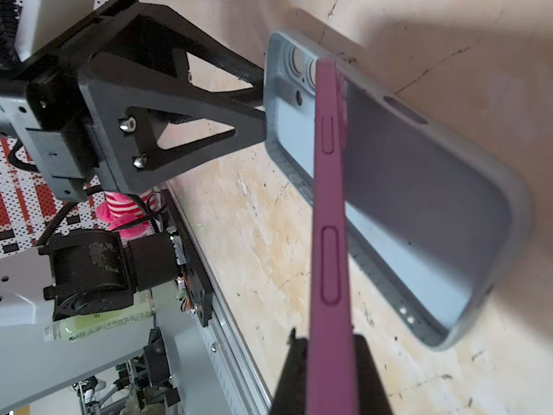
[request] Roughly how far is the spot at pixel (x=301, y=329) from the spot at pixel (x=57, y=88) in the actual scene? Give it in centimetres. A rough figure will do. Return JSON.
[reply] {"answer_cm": 19}
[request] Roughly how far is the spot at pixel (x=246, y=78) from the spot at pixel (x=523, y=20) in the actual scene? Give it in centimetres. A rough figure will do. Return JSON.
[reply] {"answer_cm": 15}
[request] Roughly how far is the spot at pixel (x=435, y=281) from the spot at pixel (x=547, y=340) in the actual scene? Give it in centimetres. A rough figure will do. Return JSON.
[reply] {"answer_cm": 4}
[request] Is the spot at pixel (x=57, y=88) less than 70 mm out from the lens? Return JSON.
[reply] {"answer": false}
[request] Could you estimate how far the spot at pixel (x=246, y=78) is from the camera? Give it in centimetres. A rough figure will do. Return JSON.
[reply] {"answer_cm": 20}
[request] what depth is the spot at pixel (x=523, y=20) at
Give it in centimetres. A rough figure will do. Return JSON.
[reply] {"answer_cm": 8}
